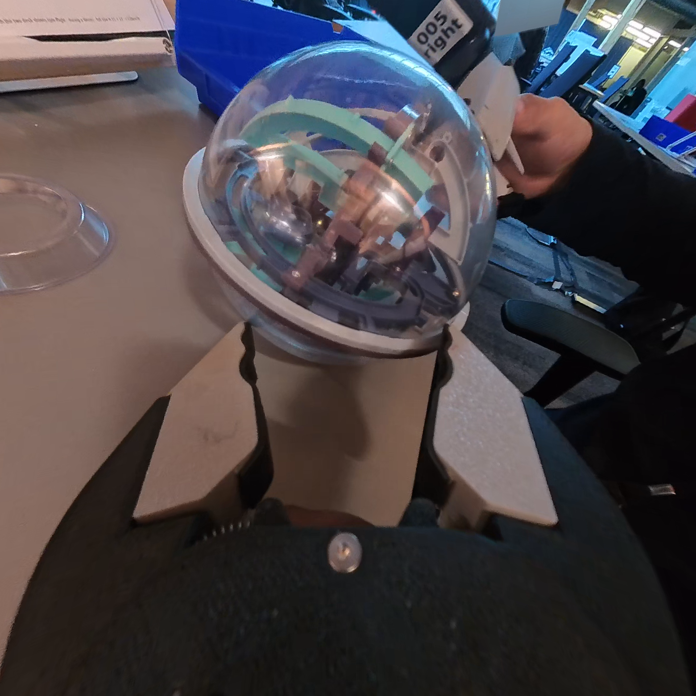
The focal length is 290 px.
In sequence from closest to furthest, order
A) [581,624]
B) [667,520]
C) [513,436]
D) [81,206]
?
1. [581,624]
2. [513,436]
3. [81,206]
4. [667,520]

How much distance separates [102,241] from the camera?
8.52 inches

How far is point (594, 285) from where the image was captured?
7.324ft

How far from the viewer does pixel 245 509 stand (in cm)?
7.1

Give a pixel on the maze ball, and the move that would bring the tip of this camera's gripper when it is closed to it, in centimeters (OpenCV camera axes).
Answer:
[339, 188], offset (-0.3, -4.0, -5.1)

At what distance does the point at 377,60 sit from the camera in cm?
11.2

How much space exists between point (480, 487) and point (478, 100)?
198 millimetres

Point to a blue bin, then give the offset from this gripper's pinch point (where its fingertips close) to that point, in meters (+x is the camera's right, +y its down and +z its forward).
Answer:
[233, 49], offset (-0.151, -0.381, 0.235)

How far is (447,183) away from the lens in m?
0.110

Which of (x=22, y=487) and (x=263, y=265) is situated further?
(x=22, y=487)

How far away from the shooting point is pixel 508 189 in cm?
26.9

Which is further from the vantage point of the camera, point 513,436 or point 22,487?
point 22,487

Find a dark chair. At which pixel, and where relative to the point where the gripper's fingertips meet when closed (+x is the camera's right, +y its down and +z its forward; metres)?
(564, 339), offset (0.322, 0.002, 0.280)

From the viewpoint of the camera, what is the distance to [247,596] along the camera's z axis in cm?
4.5

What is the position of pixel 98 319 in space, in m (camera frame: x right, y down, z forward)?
(-0.157, -0.018, 0.184)

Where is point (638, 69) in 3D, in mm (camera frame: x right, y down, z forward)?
(4620, -4442, 4649)

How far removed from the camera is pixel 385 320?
10.9cm

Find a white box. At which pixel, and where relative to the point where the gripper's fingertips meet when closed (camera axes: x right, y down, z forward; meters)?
(75, 34), offset (-0.259, -0.284, 0.126)

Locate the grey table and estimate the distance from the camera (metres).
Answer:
(94,376), 0.164 metres

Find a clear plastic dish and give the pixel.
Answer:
(45, 241)

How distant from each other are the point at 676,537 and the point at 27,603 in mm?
366

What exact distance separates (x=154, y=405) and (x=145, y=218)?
0.769 feet

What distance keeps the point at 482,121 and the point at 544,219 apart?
0.694 ft
